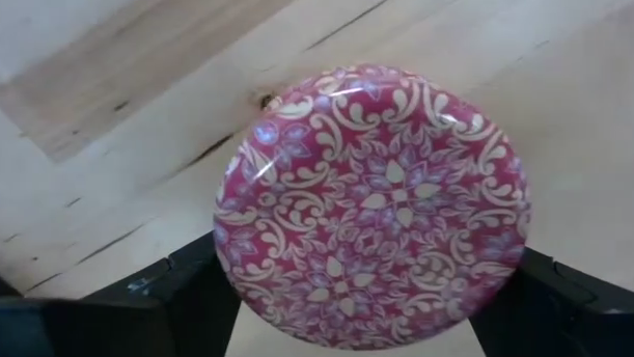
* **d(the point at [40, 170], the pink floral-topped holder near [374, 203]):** 110 millimetres
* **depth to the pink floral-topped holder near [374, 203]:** 65 millimetres
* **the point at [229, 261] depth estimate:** 71 millimetres
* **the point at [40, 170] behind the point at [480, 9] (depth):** 21 millimetres
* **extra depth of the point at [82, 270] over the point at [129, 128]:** 20 millimetres
